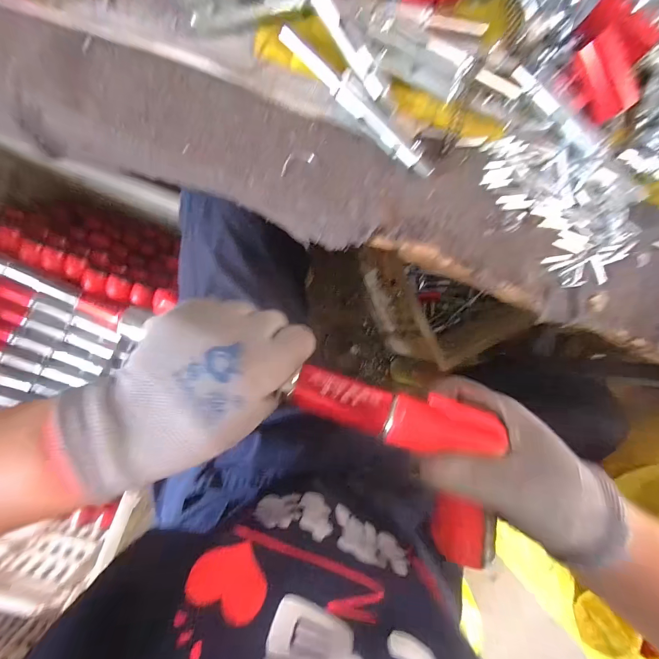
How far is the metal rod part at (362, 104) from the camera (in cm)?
25.2
